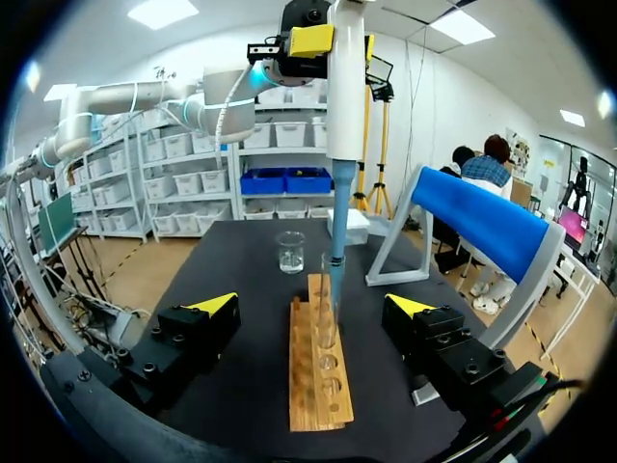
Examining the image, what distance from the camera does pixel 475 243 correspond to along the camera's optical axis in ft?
0.614

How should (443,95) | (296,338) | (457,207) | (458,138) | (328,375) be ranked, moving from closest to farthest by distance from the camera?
1. (328,375)
2. (457,207)
3. (296,338)
4. (443,95)
5. (458,138)

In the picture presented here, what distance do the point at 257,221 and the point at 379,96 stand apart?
1851mm

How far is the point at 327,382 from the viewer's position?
0.552 feet

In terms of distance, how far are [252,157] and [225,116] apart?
6.926 ft

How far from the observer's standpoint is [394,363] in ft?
0.817

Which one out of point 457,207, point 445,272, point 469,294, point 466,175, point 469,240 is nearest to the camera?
point 469,240

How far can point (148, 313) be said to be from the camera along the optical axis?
3.470ft

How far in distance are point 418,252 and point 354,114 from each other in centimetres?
54.7

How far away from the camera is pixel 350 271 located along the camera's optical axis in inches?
18.92

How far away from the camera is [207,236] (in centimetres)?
62.4

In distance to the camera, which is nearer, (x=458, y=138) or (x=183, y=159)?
(x=183, y=159)

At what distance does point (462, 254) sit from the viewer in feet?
3.461

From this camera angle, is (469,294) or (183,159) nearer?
(469,294)

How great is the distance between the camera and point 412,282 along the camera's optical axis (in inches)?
16.97

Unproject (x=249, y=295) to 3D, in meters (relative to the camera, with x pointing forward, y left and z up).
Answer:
(0.397, 0.133, -0.146)

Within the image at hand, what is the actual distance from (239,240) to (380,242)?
43.9 cm

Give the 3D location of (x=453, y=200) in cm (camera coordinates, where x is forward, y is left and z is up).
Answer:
(23.8, -20.0, 3.7)

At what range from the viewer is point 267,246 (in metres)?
0.585

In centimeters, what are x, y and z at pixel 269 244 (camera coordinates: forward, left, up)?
(59.4, 12.8, -5.4)

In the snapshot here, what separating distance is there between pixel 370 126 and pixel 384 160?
54.4cm

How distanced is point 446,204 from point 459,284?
4.414 feet
